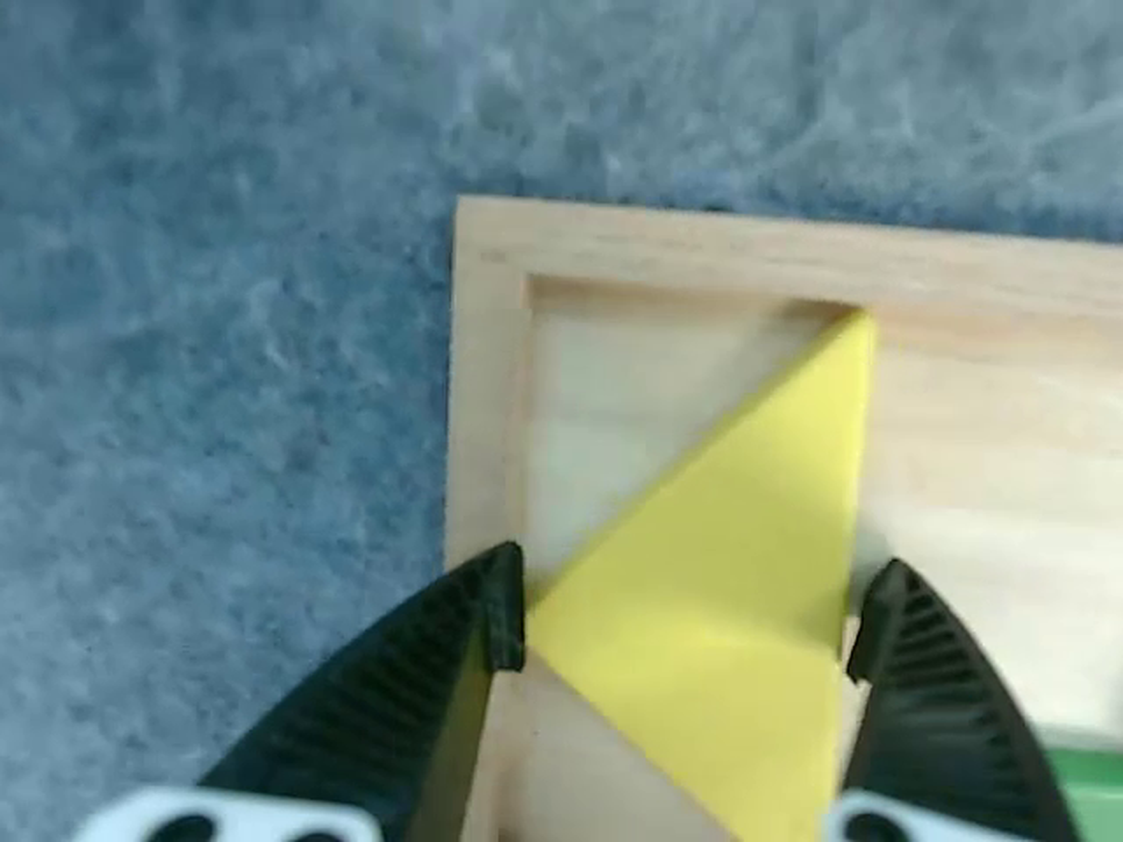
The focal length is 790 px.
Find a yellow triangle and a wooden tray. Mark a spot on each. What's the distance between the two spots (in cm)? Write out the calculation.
Yellow triangle: at (692, 621), depth ≈ 11.9 cm
Wooden tray: at (615, 325), depth ≈ 11.2 cm
Offset in the image plane ≈ 4.5 cm
Depth offset = 11.9 − 11.2 = 0.7 cm
Distance = √(offset in the image plane² + depth offset²) = √(4.5² + 0.7²) = 4.6 cm
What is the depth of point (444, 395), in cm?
12.1
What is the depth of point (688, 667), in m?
0.12
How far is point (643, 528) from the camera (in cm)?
11.7
